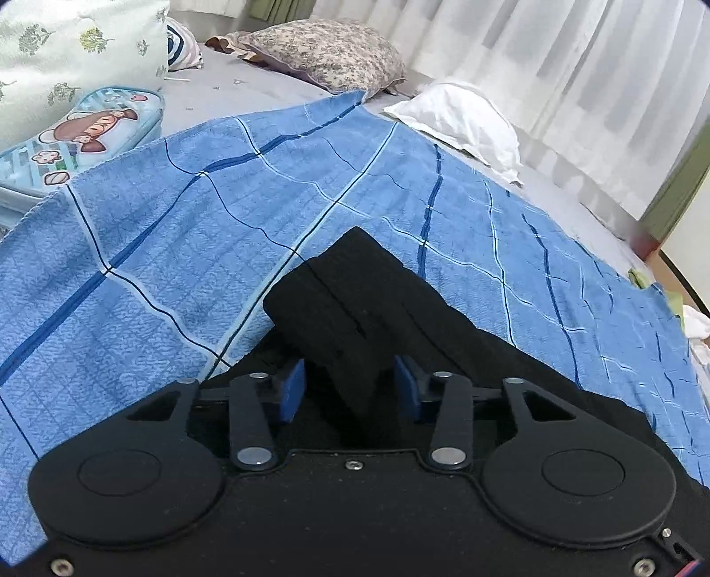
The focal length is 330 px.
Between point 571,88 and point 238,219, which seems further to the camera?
point 571,88

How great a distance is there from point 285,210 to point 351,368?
0.588ft

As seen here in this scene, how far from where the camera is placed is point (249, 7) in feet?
3.616

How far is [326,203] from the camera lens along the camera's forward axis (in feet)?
1.083

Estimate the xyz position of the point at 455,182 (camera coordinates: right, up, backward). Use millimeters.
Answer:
(176, 168, -541)

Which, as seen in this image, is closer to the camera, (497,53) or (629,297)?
(629,297)

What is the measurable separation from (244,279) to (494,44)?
5.171ft

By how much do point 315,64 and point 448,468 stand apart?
3.231 ft

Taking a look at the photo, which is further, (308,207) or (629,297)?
(629,297)

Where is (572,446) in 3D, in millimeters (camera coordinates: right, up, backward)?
(50, -38, -56)

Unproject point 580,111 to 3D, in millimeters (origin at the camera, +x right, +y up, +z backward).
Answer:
(1086, 806, -1165)

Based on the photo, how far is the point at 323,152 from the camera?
0.412m

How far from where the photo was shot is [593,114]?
3.755ft

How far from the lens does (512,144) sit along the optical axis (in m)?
0.963

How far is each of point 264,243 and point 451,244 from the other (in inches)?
8.87

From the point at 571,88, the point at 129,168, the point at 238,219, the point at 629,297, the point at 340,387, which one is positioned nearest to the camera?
the point at 340,387

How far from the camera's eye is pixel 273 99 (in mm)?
593

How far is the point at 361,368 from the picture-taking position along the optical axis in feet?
0.517

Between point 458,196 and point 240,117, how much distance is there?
344 millimetres

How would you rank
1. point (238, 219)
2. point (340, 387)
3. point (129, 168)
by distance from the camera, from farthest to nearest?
1. point (238, 219)
2. point (129, 168)
3. point (340, 387)

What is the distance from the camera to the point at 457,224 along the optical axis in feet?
1.402

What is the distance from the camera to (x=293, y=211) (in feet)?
0.963

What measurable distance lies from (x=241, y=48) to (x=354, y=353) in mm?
1287
